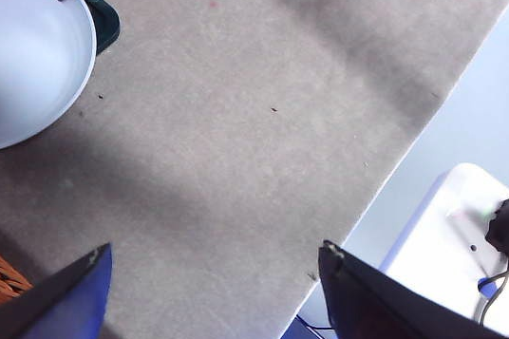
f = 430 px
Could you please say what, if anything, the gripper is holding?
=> The gripper doesn't appear to be holding anything, as there is only open space between its fingers.
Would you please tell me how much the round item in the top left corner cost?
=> I'm sorry, but I can't tell its price from a photo.
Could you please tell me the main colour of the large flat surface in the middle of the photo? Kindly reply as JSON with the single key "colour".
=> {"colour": "grey"}
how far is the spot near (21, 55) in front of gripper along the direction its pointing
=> Approx. 29 centimetres
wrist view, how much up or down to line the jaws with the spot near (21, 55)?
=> 3 centimetres up
